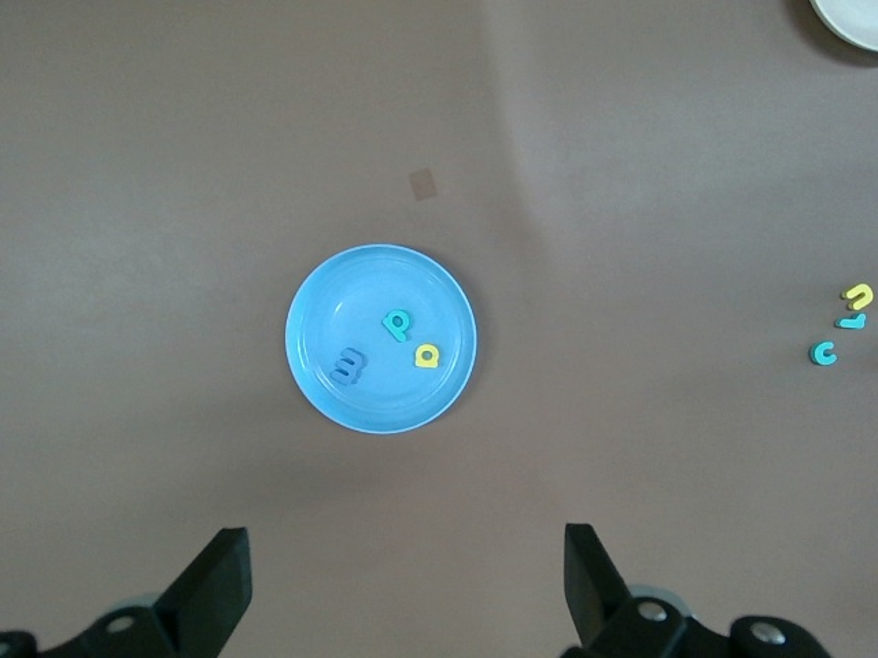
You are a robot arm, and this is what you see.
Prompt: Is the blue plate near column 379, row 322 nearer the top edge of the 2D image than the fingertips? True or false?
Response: True.

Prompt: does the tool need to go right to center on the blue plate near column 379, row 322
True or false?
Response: False.

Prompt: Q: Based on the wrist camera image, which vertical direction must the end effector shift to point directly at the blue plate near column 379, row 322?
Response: up

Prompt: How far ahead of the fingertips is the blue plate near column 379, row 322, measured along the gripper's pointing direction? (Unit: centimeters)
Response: 40.8

